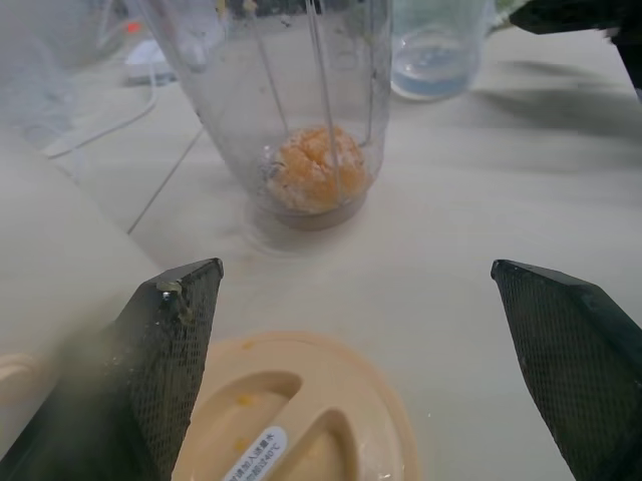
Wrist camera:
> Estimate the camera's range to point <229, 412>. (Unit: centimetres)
About 17.9 cm
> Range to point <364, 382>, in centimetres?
About 17.3 cm
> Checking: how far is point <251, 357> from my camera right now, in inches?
About 7.5 in
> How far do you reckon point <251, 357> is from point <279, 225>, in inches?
About 4.4 in
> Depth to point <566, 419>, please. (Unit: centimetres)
About 7.0 cm
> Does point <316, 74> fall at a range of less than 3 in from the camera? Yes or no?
No
